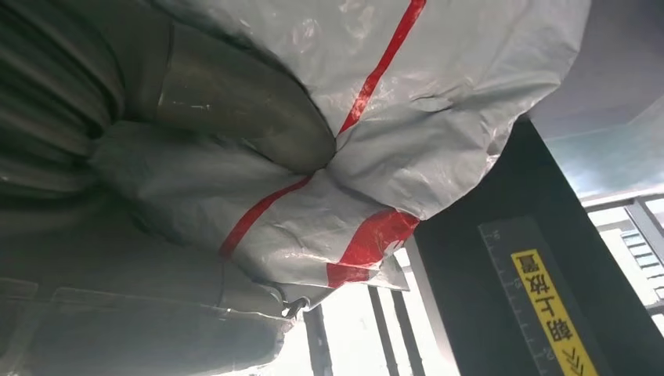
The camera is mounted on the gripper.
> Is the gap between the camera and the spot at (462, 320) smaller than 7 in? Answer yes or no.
No
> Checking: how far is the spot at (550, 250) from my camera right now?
About 35.4 cm
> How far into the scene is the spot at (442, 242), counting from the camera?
About 33.9 cm
